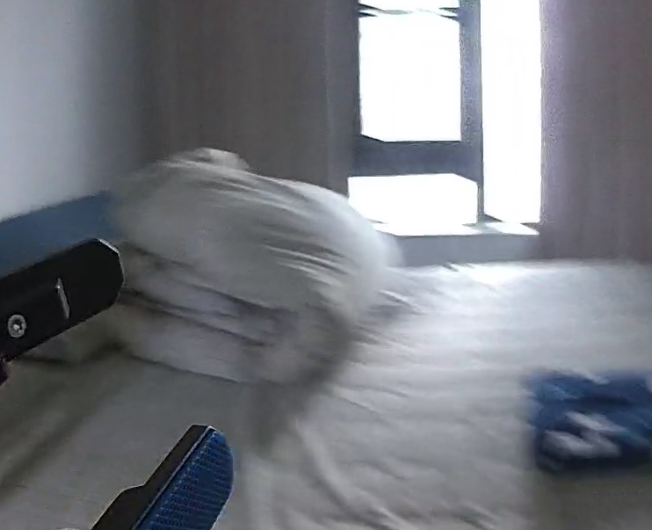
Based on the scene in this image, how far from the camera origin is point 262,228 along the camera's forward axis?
109.3cm

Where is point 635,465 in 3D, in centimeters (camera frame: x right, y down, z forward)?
(42.0, 28.7, 63.3)

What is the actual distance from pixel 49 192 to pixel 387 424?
169.9 cm

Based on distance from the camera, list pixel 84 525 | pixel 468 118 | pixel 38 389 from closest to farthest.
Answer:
pixel 84 525 → pixel 38 389 → pixel 468 118

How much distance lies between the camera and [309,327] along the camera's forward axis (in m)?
1.043

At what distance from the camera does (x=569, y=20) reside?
2054 millimetres

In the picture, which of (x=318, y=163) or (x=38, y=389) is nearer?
(x=38, y=389)

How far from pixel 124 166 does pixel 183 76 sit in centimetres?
50.9

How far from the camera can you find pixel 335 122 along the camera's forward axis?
97.03 inches

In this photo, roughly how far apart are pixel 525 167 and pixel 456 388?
1679 mm

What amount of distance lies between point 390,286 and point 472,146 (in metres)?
1.321

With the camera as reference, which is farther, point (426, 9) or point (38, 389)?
point (426, 9)

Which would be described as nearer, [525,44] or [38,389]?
[38,389]

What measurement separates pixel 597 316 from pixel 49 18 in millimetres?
2152

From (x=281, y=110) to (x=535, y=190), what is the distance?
121.7 centimetres

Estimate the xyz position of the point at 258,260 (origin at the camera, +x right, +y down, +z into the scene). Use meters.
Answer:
(-0.133, -0.008, 1.065)

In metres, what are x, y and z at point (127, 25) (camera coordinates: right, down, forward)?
(-1.012, -1.125, 2.329)

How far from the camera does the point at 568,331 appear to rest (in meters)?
1.080

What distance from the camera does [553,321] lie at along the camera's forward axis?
3.763 feet

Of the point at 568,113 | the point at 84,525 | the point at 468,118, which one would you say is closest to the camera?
the point at 84,525

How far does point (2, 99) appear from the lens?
1612mm

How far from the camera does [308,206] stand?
119.0cm

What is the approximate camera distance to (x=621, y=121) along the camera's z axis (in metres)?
2.105
